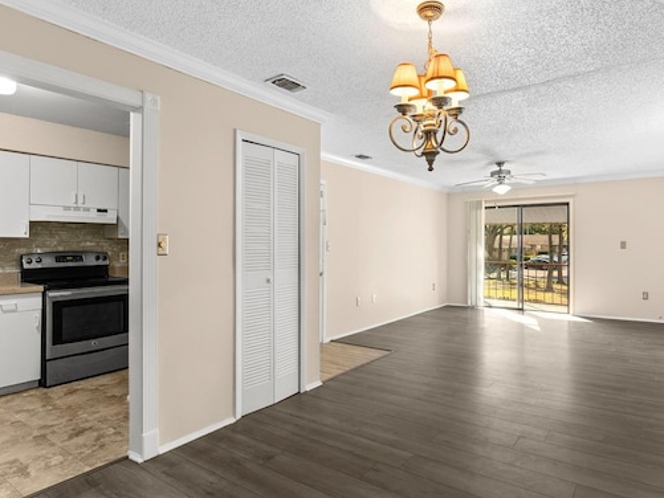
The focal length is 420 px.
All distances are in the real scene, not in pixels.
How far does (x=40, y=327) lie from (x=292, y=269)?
2.42 meters

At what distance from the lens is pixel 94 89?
8.02 feet

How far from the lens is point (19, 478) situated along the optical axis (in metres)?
2.54

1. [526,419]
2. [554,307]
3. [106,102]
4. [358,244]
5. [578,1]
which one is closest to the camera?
[578,1]

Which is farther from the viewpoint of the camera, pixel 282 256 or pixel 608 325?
pixel 608 325

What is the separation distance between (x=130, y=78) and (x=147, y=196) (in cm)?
70

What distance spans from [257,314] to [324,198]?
2.62 meters

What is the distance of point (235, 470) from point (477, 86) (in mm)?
3118

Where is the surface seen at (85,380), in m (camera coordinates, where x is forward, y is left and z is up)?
(4.29, 2.36, -1.27)

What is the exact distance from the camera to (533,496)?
2.14 metres

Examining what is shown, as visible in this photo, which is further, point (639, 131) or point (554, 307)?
point (554, 307)

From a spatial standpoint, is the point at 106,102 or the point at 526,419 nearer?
the point at 106,102

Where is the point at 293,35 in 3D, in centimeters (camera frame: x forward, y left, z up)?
(245, 22, 125)

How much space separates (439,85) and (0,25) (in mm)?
2136

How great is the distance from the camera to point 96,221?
473 centimetres

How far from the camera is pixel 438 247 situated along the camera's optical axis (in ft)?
28.1

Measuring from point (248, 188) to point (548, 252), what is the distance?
21.3 ft

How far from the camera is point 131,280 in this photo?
2.70 m

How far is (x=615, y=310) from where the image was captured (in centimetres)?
689

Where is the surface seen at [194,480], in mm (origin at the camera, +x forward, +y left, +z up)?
(2443, 761, -1293)

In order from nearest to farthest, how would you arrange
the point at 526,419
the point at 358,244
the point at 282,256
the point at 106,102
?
the point at 106,102
the point at 526,419
the point at 282,256
the point at 358,244

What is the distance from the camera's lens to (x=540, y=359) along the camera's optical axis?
4602mm

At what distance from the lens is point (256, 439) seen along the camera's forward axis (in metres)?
2.92
